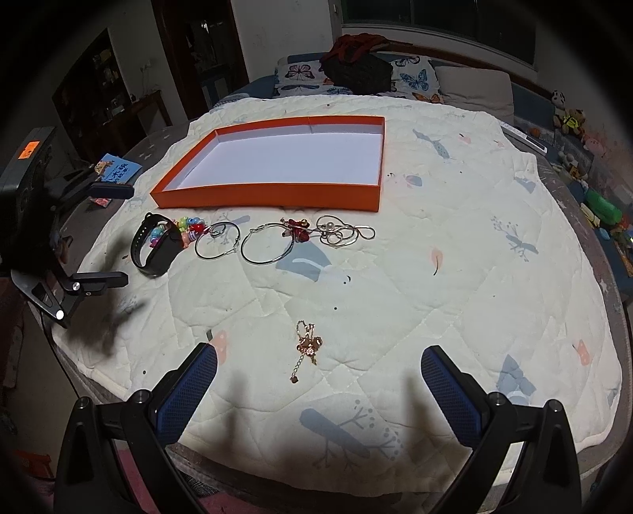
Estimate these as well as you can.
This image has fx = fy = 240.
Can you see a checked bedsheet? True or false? False.
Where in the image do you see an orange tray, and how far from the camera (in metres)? (277, 158), 0.283m
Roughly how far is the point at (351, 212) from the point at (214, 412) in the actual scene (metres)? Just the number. 0.187
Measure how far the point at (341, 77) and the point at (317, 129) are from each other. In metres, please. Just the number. 1.418
